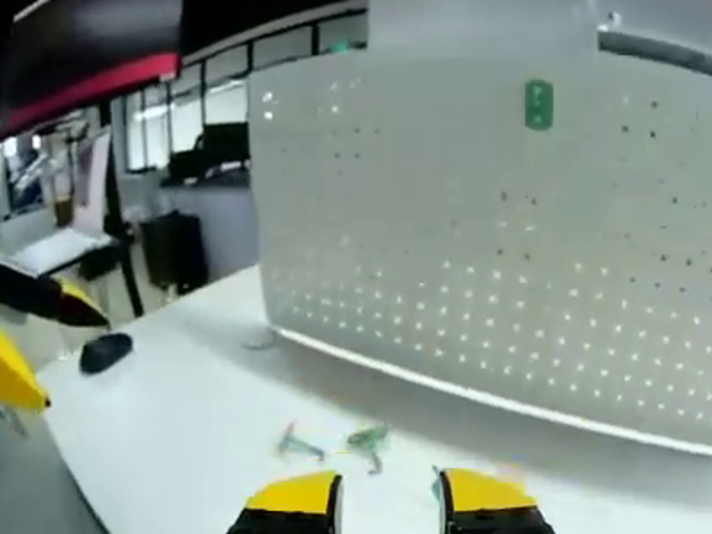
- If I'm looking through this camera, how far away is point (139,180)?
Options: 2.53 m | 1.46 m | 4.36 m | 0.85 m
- 4.36 m
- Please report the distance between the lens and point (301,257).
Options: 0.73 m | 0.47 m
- 0.47 m
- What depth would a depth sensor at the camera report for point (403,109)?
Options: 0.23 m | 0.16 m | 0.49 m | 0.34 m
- 0.34 m
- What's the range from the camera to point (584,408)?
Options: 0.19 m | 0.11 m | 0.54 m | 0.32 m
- 0.32 m
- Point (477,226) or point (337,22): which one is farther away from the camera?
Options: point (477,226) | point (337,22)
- point (337,22)
